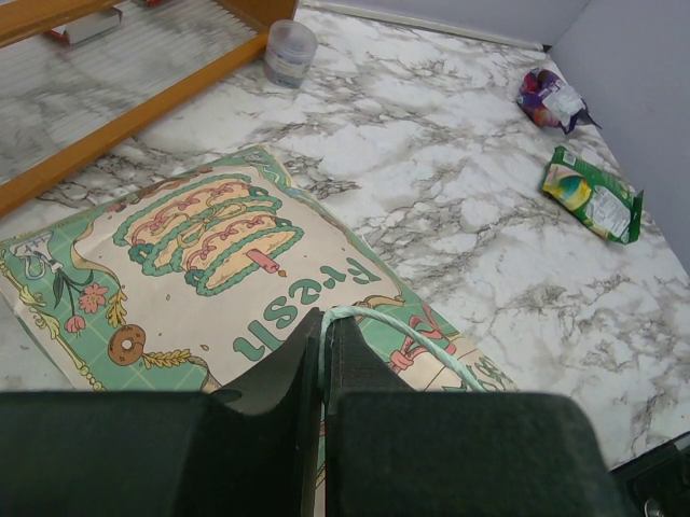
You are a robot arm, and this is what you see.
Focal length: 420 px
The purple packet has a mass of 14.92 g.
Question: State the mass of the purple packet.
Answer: The purple packet has a mass of 14.92 g.

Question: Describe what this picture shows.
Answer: A dark gripper hovers over a marble-patterned surface holding an illustrated mat, two snack packets, a clear plastic container and a wooden-framed structure.

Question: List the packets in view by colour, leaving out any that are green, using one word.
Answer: Purple

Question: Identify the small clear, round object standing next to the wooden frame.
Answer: It is a small clear plastic tub.

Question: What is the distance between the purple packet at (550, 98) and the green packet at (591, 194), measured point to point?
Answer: My estimate is 6.8 inches.

